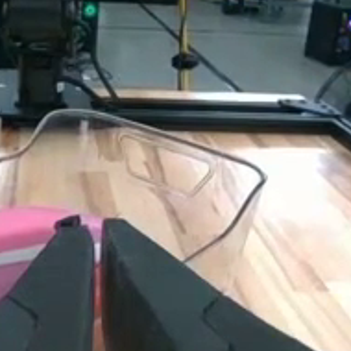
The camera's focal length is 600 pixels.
i need the depth for the stapler tray located at x=195, y=184
A: 39.7 centimeters B: 61.4 centimeters
Answer: B
i need the depth for point x=150, y=261
A: 4.5 centimeters B: 16.4 centimeters C: 8.6 centimeters
Answer: C
i need the depth for point x=344, y=180
A: 15.9 centimeters B: 32.6 centimeters C: 67.0 centimeters
Answer: C
i need the depth for point x=256, y=78
A: 860.9 centimeters B: 439.2 centimeters
Answer: B
